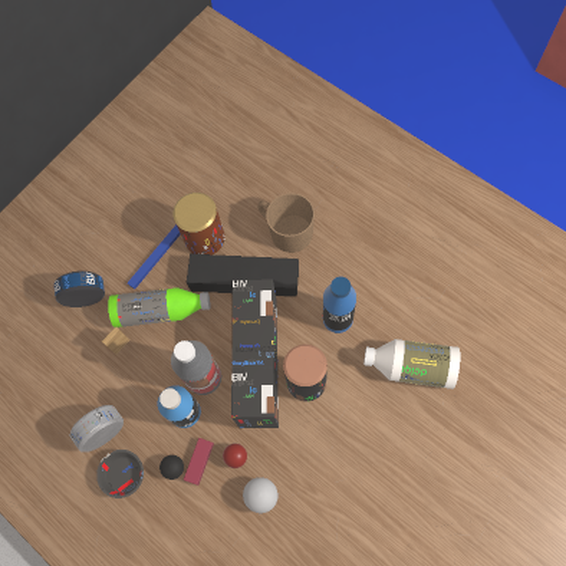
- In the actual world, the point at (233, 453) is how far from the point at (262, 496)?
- 0.083 meters.
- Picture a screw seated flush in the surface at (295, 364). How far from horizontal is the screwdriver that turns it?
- 89 degrees.
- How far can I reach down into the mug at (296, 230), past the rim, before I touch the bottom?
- 0.069 meters.
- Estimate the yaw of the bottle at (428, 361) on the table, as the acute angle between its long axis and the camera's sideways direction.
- 9 degrees.
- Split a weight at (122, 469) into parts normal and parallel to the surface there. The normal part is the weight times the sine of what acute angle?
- 90 degrees.
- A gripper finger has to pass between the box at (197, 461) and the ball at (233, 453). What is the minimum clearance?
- 0.023 meters.
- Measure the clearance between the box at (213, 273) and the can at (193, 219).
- 0.012 meters.
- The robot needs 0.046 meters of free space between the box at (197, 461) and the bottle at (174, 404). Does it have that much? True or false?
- False.
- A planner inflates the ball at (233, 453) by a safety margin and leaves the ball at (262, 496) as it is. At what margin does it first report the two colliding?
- 0.028 meters.
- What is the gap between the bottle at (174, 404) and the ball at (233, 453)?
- 0.070 meters.
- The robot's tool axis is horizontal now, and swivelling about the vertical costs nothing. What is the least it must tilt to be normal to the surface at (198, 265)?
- 90 degrees.
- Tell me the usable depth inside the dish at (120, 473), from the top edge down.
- 0.019 meters.
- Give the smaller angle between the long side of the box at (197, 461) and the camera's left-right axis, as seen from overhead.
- 72 degrees.
